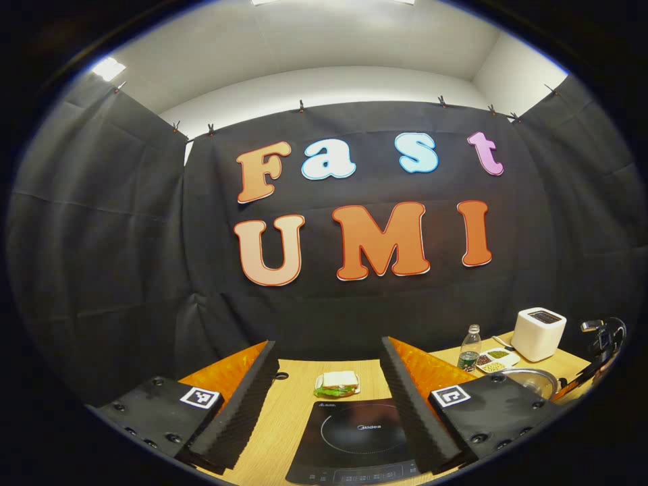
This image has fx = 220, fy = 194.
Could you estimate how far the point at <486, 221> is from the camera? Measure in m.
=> 0.673 m
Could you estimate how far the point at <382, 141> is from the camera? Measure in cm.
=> 77.9 cm
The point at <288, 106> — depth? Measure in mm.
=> 1274 mm
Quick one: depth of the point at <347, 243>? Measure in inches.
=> 30.3 in
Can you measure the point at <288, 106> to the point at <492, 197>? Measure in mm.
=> 1456 mm
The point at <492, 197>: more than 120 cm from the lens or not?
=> Nope
